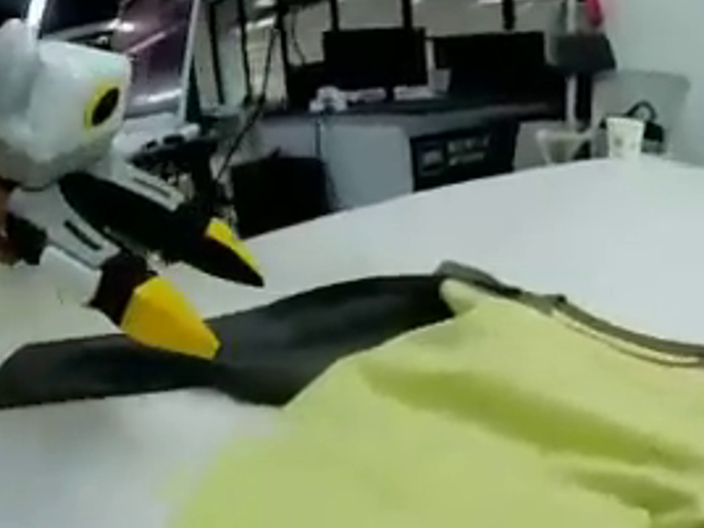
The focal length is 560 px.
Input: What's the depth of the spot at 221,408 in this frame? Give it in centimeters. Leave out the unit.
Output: 30
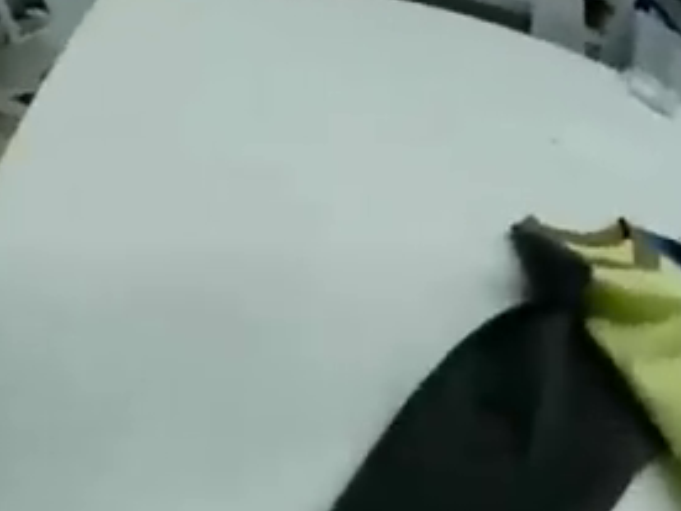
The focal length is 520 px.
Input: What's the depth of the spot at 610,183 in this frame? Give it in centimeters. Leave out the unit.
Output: 49
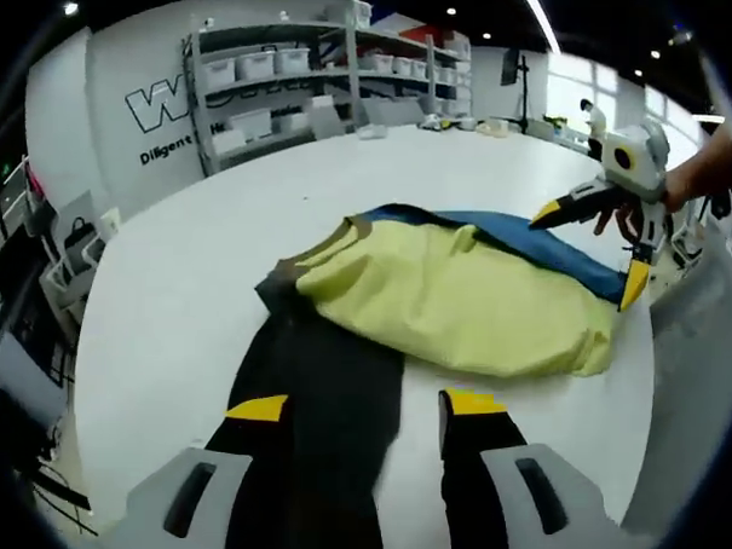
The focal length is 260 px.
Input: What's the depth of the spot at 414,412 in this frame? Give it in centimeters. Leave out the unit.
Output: 16
